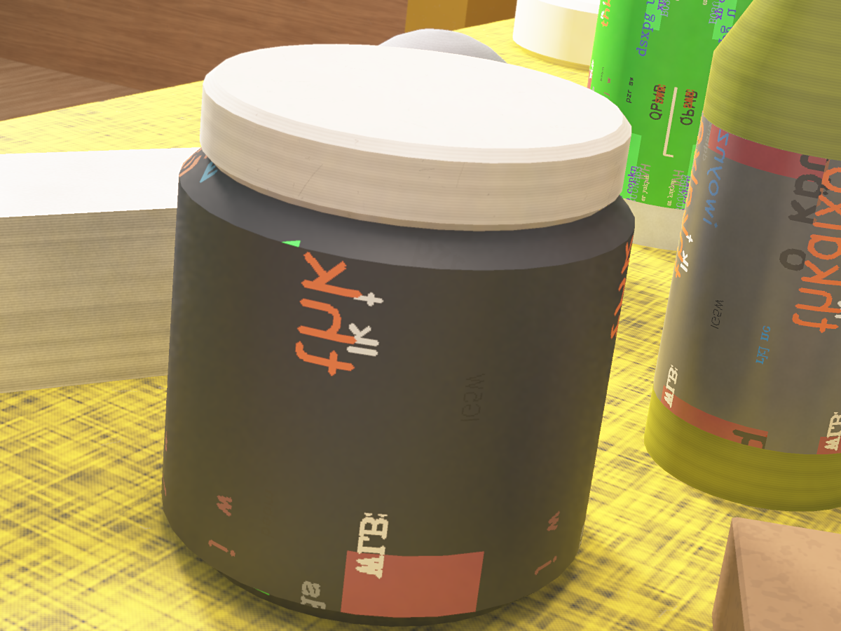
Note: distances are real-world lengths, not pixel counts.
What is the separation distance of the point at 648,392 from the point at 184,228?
0.169 metres

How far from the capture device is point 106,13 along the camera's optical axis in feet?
13.832

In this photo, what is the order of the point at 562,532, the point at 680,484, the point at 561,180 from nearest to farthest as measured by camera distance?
1. the point at 561,180
2. the point at 562,532
3. the point at 680,484

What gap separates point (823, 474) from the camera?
1.160ft

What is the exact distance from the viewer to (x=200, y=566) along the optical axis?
0.999ft

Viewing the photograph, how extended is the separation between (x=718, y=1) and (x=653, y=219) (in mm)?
77

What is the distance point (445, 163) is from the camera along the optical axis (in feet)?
0.840

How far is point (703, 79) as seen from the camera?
50.8cm

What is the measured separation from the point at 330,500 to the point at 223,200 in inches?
2.26

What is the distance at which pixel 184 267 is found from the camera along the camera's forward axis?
287mm

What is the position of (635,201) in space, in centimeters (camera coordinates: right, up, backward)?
(7.4, 3.9, -52.8)

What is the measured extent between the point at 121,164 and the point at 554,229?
0.166m

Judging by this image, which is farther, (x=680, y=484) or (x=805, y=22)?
(x=680, y=484)

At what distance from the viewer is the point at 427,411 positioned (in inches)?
10.60

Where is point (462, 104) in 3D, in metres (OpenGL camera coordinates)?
(0.008, 0.040, -0.286)

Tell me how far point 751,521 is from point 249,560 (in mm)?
98

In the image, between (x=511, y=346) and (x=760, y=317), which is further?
(x=760, y=317)

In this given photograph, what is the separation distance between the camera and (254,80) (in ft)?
0.939

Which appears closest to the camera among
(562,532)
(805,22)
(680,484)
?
(562,532)

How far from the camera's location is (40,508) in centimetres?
31.9

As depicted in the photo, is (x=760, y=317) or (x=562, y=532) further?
(x=760, y=317)

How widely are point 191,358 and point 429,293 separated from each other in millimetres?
54

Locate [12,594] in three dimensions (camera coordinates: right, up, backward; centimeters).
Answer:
(-7.7, -5.3, -28.8)
